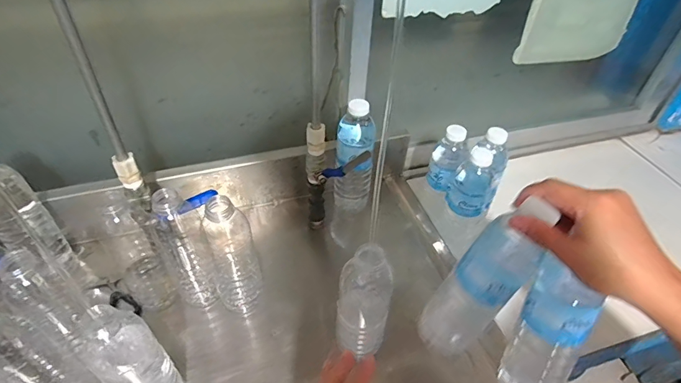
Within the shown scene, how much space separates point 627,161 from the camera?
0.924 m

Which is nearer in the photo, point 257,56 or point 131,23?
point 131,23

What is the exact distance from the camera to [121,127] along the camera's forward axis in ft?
2.212

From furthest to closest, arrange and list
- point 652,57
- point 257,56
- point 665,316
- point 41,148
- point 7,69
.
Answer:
point 652,57, point 257,56, point 41,148, point 7,69, point 665,316

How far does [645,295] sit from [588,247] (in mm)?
51

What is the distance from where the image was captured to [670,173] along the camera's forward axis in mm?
892

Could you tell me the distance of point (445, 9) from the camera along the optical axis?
63.8cm

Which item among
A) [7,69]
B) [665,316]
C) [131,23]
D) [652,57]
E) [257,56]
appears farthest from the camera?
[652,57]

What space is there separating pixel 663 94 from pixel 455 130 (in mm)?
739

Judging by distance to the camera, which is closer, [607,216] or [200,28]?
[607,216]

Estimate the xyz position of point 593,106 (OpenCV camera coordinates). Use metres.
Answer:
(0.675, -0.227, 1.096)

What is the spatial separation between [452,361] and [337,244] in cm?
30.8

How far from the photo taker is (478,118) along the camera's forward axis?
82.7 centimetres

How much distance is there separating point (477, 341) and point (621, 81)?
2.825ft

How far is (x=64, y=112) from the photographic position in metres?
0.619

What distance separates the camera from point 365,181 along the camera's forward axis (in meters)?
0.714

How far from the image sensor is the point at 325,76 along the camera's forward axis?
0.680m

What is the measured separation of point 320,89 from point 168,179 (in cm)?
28.9

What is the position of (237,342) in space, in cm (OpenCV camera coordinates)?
(-15.8, 23.2, 62.8)

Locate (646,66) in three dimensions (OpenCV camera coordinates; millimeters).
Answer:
(759, -311, 1017)

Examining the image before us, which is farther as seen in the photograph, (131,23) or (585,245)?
(131,23)

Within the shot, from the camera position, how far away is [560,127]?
931mm

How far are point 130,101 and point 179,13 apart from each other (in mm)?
228
